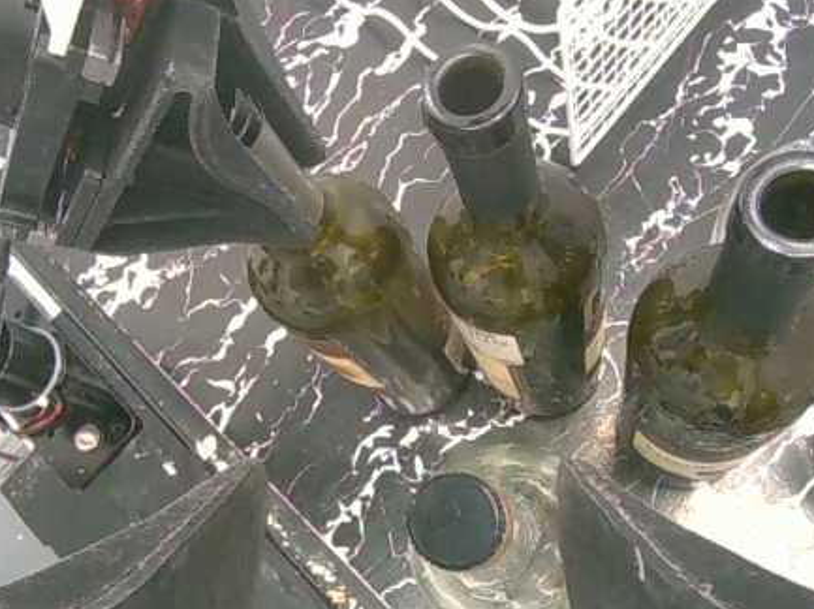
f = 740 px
<question>If the screen darkens row by row starting at the top, which of the dark bottle near x=354, y=294 or the wine bottle near x=484, y=557 goes dark first?</question>
<answer>The dark bottle</answer>
<question>To stack the wine bottle near x=484, y=557 on top of the dark bottle near x=354, y=294, which way across the picture must the wine bottle near x=484, y=557 be moved, right or left?</question>
<answer>Left</answer>
<question>To make 'the wine bottle near x=484, y=557 is ___ the camera than the dark bottle near x=354, y=294' false, which would you put in the blank, closer to or farther from?</question>
<answer>Farther from</answer>
<question>Would moving the wine bottle near x=484, y=557 rightward in the camera view bring it horizontally closer to the dark bottle near x=354, y=294?</question>
<answer>No</answer>
